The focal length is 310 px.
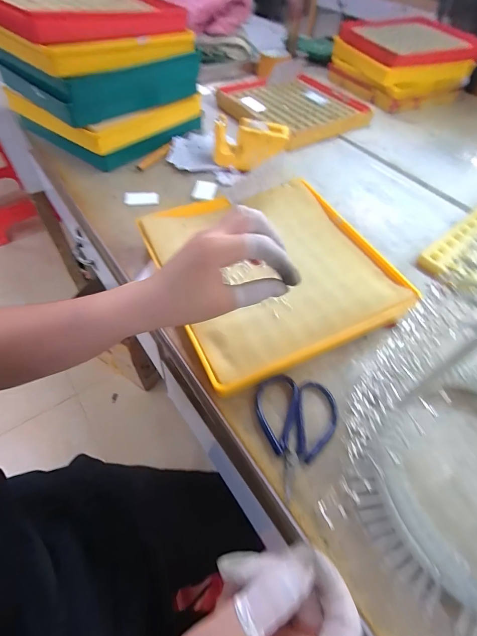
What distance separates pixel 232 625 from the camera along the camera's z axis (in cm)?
15.0

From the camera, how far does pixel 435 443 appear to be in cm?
31.7

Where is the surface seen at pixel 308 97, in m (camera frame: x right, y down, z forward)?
(0.174, -0.550, 0.780)

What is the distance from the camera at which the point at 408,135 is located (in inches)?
30.15

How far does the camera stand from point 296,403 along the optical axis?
1.043 ft

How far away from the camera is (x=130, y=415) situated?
41.68 inches

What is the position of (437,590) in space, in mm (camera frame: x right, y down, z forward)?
(149, 205, 235)

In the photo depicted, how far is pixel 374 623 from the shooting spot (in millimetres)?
229

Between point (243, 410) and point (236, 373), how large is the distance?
38 mm

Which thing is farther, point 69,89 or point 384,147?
point 384,147

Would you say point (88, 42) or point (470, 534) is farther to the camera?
point (88, 42)

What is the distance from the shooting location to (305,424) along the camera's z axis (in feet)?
1.005

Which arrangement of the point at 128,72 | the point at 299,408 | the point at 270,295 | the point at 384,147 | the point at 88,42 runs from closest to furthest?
1. the point at 270,295
2. the point at 299,408
3. the point at 88,42
4. the point at 128,72
5. the point at 384,147

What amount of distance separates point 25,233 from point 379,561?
5.973 ft

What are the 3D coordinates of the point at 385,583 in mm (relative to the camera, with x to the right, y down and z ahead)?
(112, 202, 238)

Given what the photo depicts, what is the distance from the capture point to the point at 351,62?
88.3 centimetres

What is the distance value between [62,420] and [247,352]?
3.063 ft

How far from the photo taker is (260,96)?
774 mm

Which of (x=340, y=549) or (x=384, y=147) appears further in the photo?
(x=384, y=147)

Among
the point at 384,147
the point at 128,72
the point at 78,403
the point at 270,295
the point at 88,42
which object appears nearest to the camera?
the point at 270,295

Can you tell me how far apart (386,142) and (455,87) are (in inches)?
12.44

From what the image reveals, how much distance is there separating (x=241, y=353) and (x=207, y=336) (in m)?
0.040

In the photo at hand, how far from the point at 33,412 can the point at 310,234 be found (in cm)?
101.8
